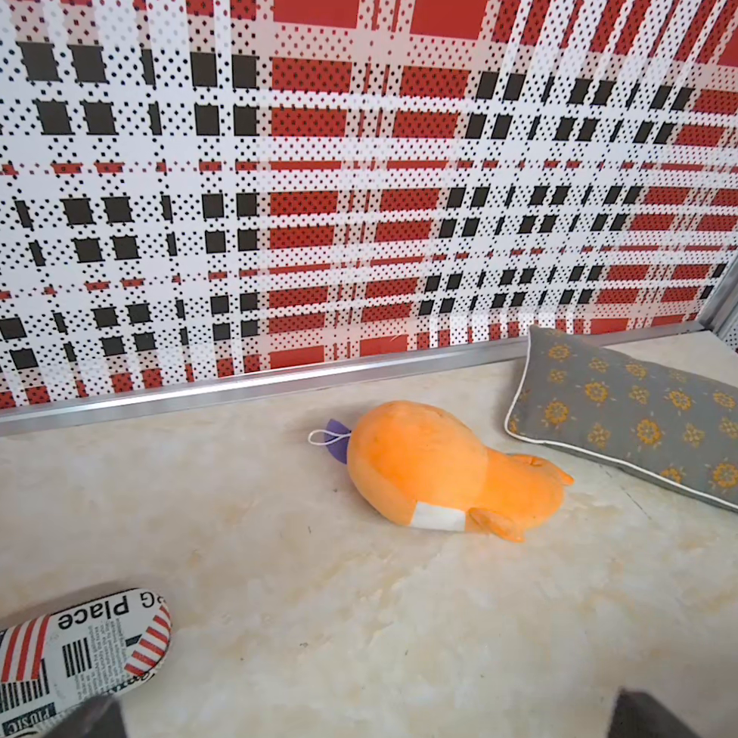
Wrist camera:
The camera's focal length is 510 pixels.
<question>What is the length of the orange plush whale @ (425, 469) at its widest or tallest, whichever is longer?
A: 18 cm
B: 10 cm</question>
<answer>A</answer>
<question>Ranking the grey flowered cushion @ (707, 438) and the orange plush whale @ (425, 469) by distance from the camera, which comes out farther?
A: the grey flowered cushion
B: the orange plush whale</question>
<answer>A</answer>
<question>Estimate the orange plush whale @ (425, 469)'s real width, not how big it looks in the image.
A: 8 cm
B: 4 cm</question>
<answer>A</answer>
